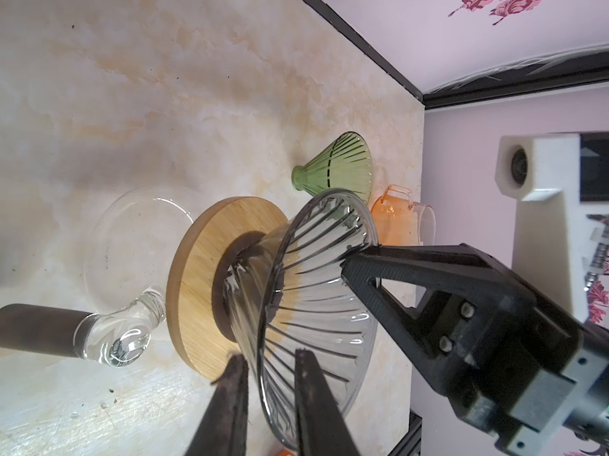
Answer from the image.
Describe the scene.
A clear, ribbed glass cone with a round wooden collar is in front of a black robot gripper, above a pale marbled surface. A green ribbed cone, an orange transparent vessel and other clear glassware are nearby. Another robot arm in white and black reaches in from the right, with a pale pink wall behind it.
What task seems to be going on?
Robot grippers seem to be handling a clear glass cone with a wooden collar.
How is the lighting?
Bright, with some glare on the surface
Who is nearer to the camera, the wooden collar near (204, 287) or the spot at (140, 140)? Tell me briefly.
The nearer one is the wooden collar near (204, 287).
